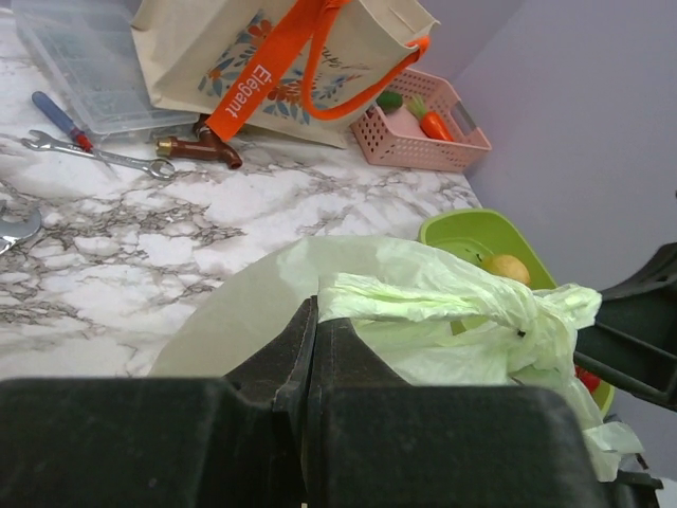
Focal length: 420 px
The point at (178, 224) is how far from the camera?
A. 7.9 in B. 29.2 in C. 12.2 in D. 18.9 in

D

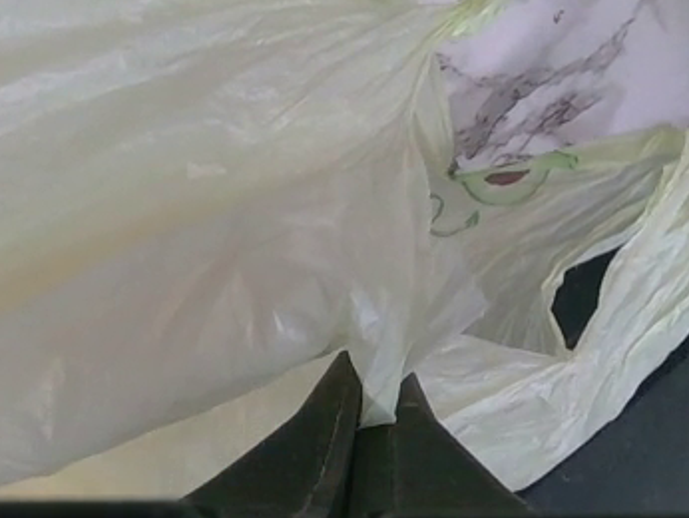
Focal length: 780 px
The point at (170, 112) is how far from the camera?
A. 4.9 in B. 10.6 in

B

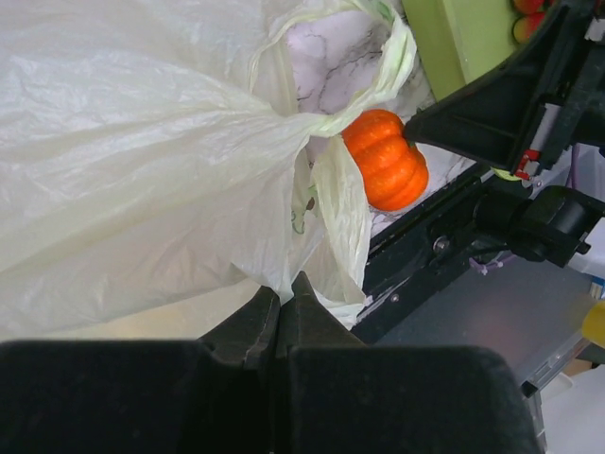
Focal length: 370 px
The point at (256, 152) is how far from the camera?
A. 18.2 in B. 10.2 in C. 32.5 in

B

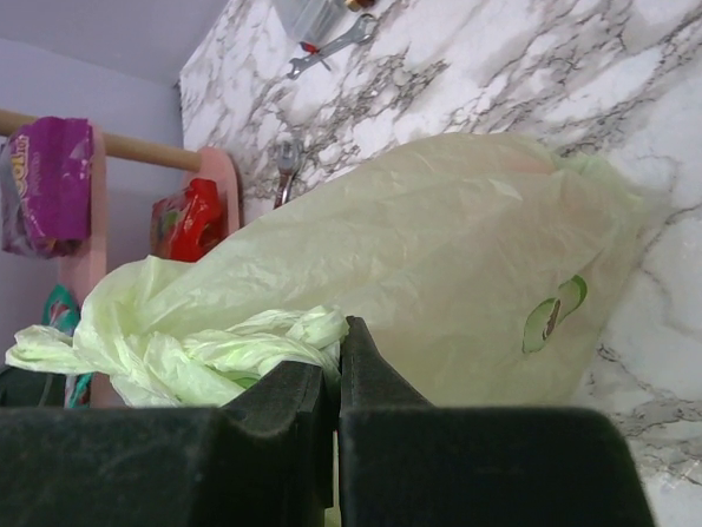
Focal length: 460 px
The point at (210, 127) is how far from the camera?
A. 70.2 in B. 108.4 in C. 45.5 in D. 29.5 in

D

